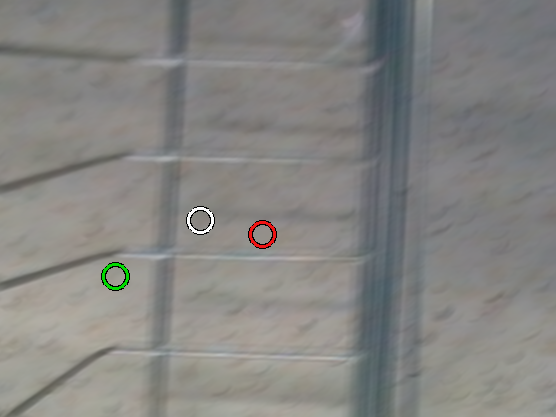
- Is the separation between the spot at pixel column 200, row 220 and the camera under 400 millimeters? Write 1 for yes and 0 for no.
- 1
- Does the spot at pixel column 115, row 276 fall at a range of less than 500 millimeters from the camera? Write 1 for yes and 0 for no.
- 1
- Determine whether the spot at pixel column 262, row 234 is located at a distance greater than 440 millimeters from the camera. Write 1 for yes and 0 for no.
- 0
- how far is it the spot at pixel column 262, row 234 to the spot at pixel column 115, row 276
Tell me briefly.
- Estimated: 56 millimeters.
